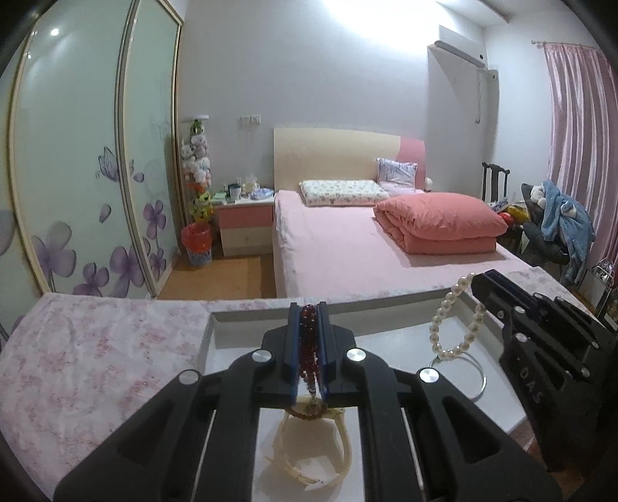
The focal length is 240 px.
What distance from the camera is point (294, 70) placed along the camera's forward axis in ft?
5.270

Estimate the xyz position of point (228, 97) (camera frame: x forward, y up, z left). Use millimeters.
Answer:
(1627, 1314, 681)

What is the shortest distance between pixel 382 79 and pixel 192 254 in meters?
2.297

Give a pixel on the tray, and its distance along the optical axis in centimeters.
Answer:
(211, 336), 22.2 centimeters

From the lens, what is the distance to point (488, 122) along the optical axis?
1989 mm

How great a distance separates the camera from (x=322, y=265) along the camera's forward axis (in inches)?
39.27

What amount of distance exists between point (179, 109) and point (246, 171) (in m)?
0.883

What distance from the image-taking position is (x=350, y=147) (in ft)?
6.313

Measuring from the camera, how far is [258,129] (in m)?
1.800

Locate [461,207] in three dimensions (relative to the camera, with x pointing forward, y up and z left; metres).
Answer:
(1.069, 0.238, -0.821)

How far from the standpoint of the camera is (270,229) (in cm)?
184.9

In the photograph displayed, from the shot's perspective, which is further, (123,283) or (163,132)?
(163,132)

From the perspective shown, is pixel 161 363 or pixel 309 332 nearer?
pixel 309 332

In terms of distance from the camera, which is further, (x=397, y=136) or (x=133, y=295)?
(x=397, y=136)

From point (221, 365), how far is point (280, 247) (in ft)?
3.380

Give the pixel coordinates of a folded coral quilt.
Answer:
[440, 224]

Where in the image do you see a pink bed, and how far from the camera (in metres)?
(367, 247), 1.152 metres

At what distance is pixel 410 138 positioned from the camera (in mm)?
1987

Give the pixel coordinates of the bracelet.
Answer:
(458, 317)

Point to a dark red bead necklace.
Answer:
[308,348]

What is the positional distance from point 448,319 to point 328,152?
1.901m

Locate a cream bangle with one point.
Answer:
[313,452]

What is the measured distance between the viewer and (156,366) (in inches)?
7.74
